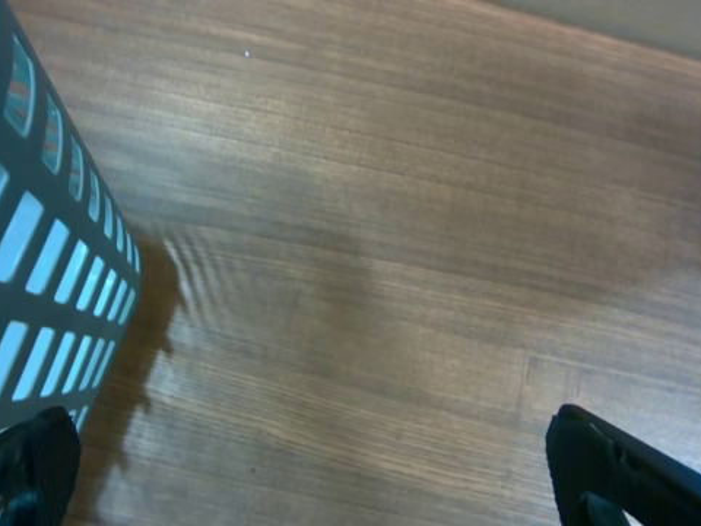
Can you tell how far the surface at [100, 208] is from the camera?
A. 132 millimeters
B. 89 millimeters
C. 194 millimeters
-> C. 194 millimeters
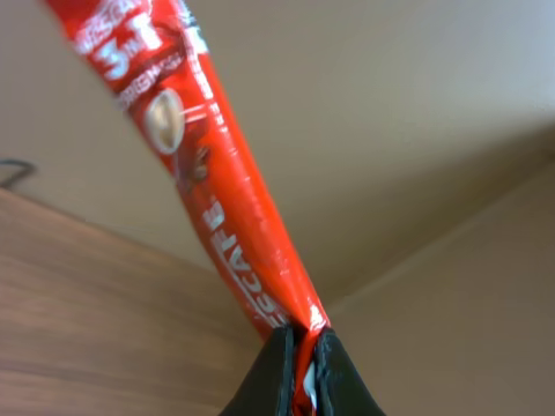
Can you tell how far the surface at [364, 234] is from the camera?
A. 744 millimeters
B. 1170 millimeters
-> A. 744 millimeters
